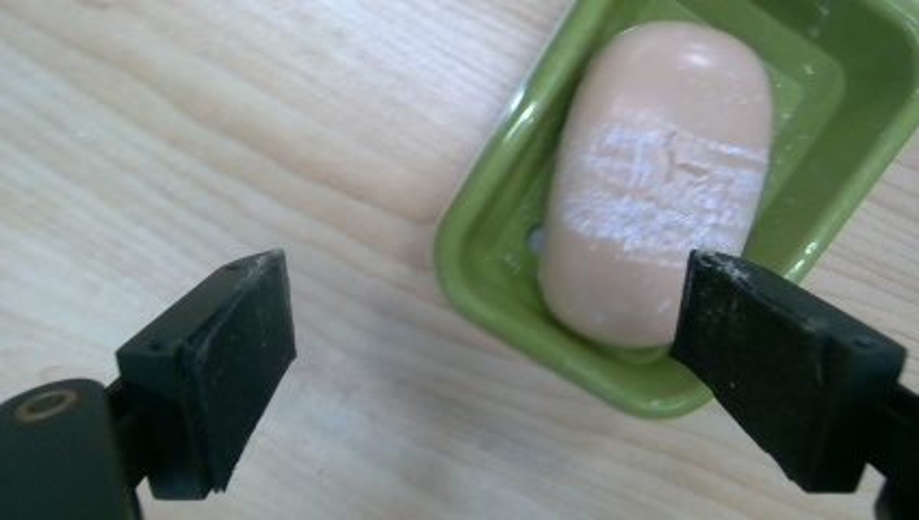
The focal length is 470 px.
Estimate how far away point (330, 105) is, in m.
0.155
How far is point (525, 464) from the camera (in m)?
0.177
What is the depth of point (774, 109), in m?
0.150
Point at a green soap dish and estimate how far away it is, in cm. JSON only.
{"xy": [837, 48], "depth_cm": 14.4}
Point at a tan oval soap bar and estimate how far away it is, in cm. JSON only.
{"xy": [668, 124], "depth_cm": 12.1}
